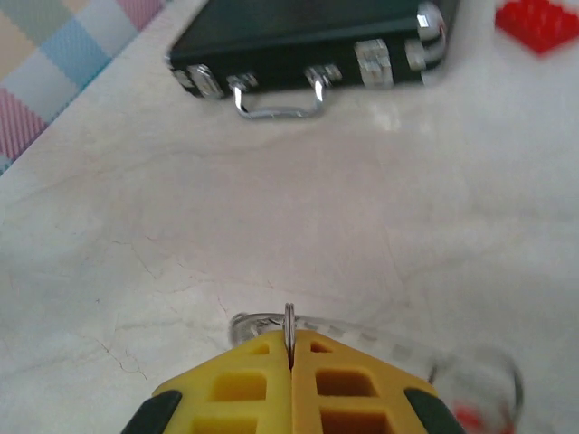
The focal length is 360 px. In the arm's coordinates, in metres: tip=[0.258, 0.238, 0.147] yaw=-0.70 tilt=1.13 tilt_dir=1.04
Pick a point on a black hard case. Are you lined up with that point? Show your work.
Black hard case: pixel (308, 37)
Spot straight below the gripper: (374, 419)
Gap right in the picture: about -0.004 m
Gap up in the picture: about 0.291 m
Picture right, in the arm's axes = (cos(yaw), sin(yaw)) = (cos(-0.70), sin(-0.70)) = (0.765, -0.644)
Picture up, in the arm's axes = (-sin(yaw), cos(yaw)) = (0.644, 0.765)
Move = gap right * picture right + gap up * picture up = -0.004 * (0.765, -0.644) + 0.291 * (0.644, 0.765) = (0.184, 0.225) m
Goal = tip + move = (0.258, 0.238) + (0.184, 0.225) = (0.442, 0.463) m
Distance to move = sqrt(0.184^2 + 0.225^2) = 0.291 m
Lined up (within 0.02 m)? 0.291 >= 0.02, so no
